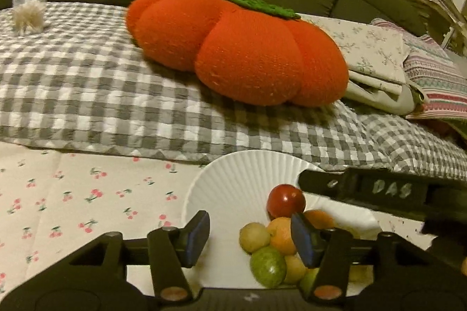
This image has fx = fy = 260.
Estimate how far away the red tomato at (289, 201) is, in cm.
24.6
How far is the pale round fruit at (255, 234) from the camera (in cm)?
21.8
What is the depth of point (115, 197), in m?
0.227
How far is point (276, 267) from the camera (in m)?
0.186
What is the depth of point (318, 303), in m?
0.058
